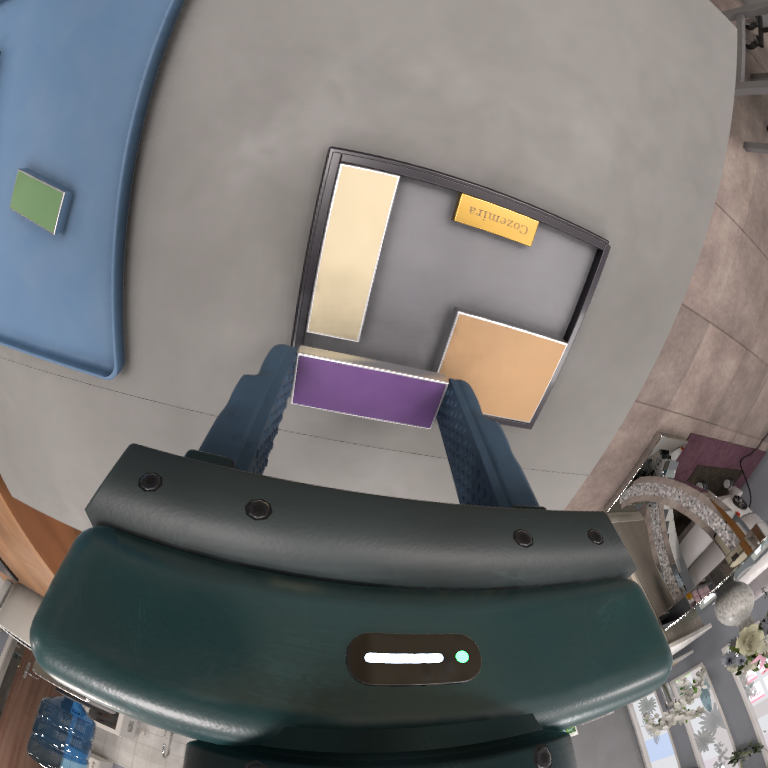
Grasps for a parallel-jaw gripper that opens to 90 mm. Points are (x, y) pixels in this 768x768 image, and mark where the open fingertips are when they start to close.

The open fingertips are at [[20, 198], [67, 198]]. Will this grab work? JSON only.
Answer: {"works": false, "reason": "too_narrow"}

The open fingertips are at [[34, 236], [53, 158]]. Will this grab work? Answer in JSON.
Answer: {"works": true}

